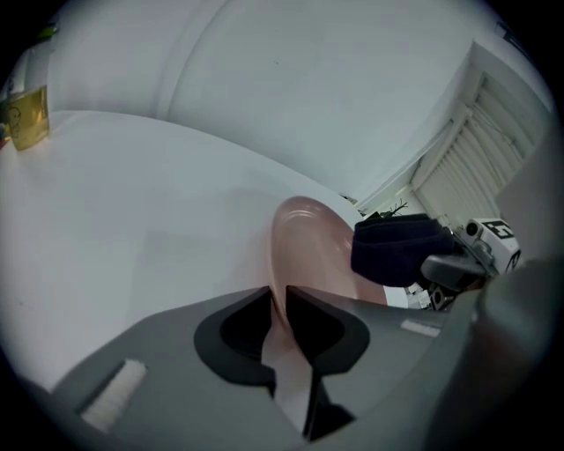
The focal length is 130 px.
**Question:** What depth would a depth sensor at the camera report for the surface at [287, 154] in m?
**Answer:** The camera is 0.446 m from the surface at [287, 154].

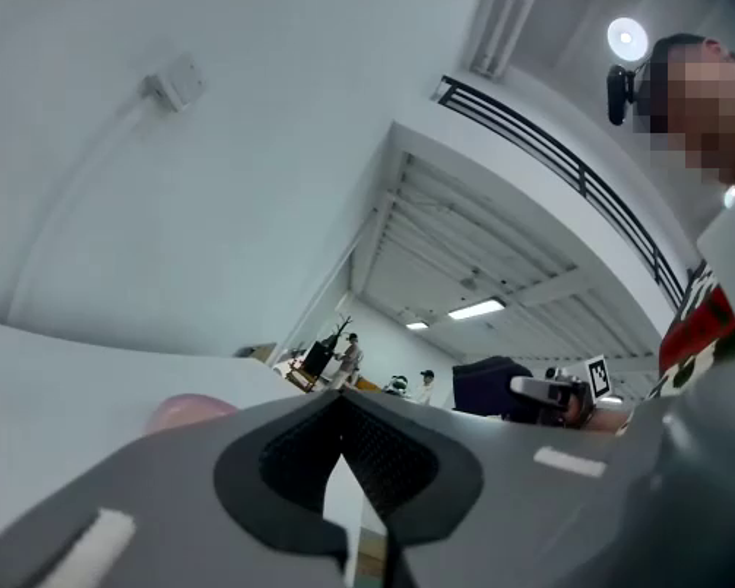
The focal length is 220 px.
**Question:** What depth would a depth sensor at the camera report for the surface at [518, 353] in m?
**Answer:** The camera is 3.724 m from the surface at [518, 353].

